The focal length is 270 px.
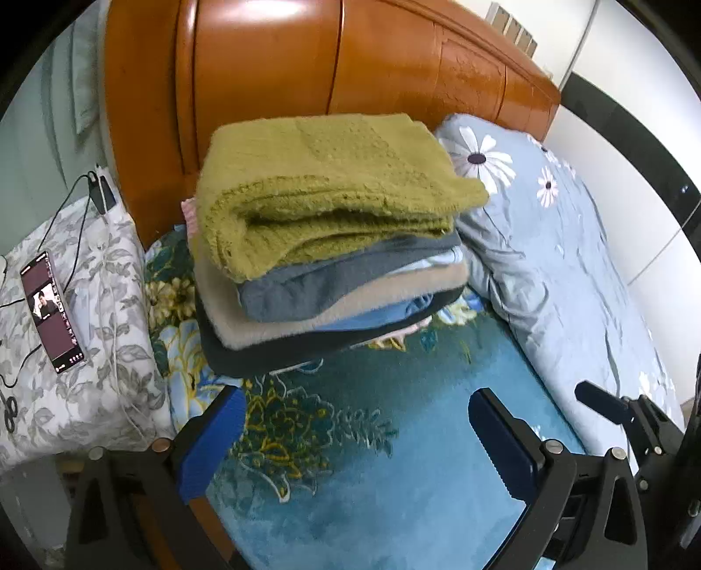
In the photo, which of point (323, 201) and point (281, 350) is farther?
point (281, 350)

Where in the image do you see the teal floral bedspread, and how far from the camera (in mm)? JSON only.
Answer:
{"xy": [394, 461], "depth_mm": 332}

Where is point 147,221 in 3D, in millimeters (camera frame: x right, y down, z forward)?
(-405, -161, 411)

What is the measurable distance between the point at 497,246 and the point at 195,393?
624 millimetres

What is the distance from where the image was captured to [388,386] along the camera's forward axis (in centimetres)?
39.7

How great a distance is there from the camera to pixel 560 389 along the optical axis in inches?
17.18

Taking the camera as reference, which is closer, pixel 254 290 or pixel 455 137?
pixel 254 290

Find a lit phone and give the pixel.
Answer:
[53,311]

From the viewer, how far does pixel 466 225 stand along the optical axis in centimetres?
53.9

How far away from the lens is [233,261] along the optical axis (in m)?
0.14

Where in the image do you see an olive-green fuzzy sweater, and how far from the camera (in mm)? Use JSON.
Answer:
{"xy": [333, 189], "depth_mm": 149}

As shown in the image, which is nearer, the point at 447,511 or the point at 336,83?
the point at 447,511

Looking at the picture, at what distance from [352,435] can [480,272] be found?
42.2 centimetres

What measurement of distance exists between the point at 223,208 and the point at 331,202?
0.201 ft

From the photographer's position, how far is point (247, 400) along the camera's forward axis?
331mm

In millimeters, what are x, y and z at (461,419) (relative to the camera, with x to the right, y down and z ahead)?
(180, 192, 393)

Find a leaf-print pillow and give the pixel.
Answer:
[88, 351]

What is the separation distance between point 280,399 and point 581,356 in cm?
69.6

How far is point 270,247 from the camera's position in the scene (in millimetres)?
158

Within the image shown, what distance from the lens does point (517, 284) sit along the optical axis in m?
0.51

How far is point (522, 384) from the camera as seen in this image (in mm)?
464

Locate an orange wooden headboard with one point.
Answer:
[351, 66]
